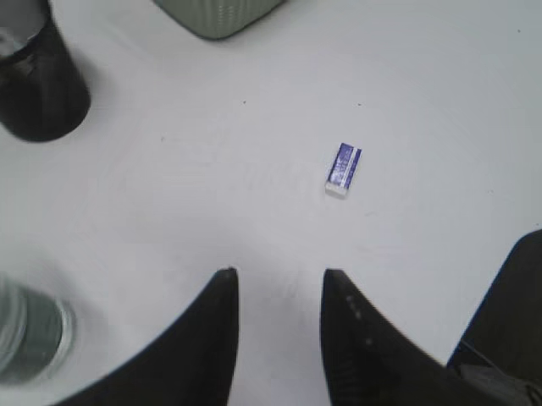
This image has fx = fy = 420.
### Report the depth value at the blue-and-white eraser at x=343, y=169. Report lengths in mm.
Roughly 367 mm.

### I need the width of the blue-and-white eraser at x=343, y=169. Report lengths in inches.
Roughly 0.8 in.

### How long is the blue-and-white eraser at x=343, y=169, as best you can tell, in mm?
Roughly 47 mm.

